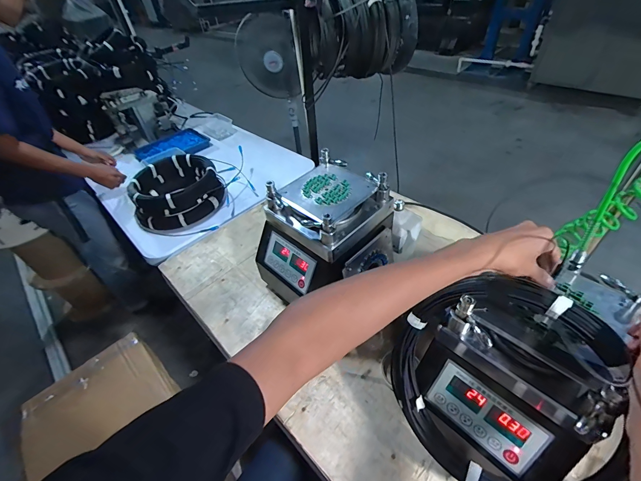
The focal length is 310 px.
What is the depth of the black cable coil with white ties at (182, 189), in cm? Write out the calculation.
Opposite edges: (136, 218), (222, 179)
Real size ≈ 35.0 cm
Size in pixels = sqrt((222 - 136)^2 + (218 - 179)^2) = 94 px
Depth = focal length * real size / size in pixels = 310 * 35.0 / 94 = 115.4 cm
